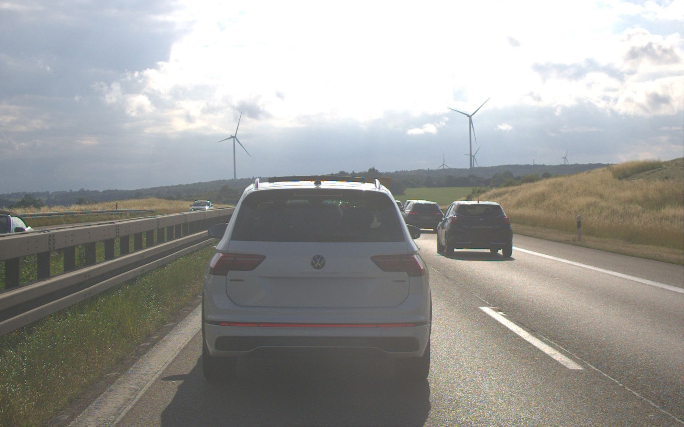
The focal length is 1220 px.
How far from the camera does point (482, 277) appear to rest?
23106 millimetres

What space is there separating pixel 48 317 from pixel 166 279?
5.83 meters

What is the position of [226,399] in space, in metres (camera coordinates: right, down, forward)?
(-0.85, 1.42, 9.15)

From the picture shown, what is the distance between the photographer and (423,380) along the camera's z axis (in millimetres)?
9031

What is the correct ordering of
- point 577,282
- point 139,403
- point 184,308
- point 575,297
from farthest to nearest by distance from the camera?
point 577,282 > point 575,297 > point 184,308 > point 139,403

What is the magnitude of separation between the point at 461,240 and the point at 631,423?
75.7ft

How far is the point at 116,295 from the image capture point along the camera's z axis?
46.5 ft

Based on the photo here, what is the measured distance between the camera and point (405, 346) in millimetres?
8869

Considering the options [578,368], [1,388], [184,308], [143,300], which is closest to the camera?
[1,388]

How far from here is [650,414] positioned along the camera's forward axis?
8729 millimetres

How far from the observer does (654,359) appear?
11.7 metres

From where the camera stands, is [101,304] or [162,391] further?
[101,304]

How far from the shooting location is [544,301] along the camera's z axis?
18.1 metres

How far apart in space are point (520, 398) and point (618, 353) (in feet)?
10.0

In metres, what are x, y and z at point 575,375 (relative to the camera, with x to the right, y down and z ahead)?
(2.02, 1.42, 10.47)

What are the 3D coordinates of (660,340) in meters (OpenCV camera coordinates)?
(3.44, 1.40, 13.09)

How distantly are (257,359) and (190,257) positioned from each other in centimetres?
1249

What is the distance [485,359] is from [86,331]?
367 centimetres

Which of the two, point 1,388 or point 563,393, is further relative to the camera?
point 563,393

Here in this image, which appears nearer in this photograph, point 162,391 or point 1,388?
point 1,388

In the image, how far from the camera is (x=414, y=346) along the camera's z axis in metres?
8.89

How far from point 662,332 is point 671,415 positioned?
5.56 m

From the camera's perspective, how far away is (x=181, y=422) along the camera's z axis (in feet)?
27.0
